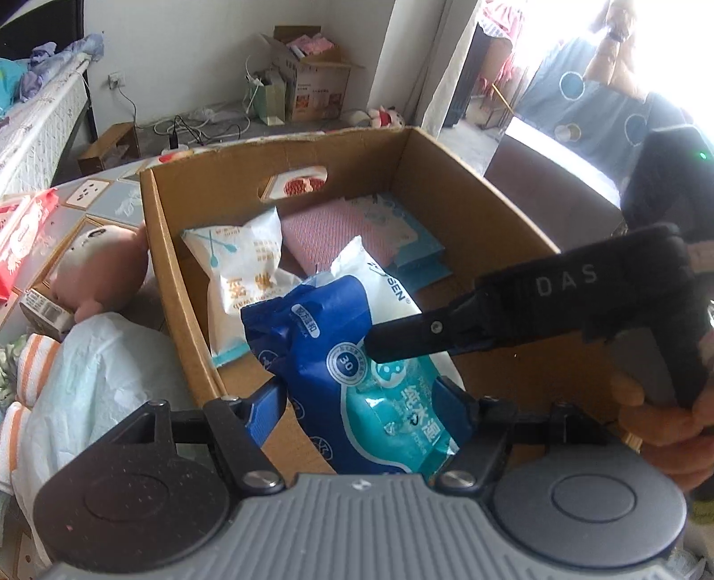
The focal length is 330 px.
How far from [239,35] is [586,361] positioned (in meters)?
1.951

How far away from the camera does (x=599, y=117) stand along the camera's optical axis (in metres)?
1.486

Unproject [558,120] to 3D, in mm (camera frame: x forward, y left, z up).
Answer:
(1758, -1358, 1275)

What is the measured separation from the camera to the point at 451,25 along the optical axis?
3.600 feet

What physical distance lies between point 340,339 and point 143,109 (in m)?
1.934

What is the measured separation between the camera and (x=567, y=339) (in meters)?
0.262

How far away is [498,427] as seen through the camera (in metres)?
0.080

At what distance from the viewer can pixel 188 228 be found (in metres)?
0.276

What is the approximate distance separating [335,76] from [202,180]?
1552 millimetres

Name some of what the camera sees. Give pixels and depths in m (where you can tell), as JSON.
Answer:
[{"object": "striped towel", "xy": [26, 379]}, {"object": "pink textured pack", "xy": [321, 232], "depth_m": 0.318}, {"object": "plush doll", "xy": [101, 272], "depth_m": 0.197}, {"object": "open cardboard box", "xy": [469, 188], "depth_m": 0.319}, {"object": "pale blue packet", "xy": [401, 227], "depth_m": 0.361}]

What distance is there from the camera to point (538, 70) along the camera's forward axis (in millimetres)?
1687

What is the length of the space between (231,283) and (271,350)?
0.478 feet

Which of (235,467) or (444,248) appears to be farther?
(444,248)

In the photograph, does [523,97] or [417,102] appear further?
[523,97]

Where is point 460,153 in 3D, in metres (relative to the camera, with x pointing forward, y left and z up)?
(1.714, -0.562, 0.863)

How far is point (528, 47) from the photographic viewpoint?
5.557 feet

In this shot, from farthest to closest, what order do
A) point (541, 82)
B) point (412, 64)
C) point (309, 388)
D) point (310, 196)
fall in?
point (541, 82) → point (412, 64) → point (310, 196) → point (309, 388)

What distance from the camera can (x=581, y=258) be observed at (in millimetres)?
83
